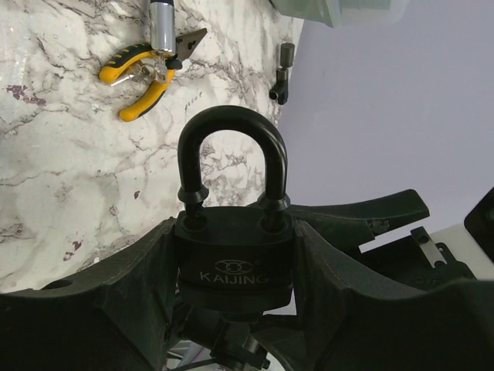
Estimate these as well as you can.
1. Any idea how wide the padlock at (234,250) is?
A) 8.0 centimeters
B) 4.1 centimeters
B) 4.1 centimeters
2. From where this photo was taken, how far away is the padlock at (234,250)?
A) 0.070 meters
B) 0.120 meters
B) 0.120 meters
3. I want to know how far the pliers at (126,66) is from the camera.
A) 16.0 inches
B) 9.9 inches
B) 9.9 inches
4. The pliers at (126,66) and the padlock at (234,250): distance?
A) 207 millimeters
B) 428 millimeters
A) 207 millimeters
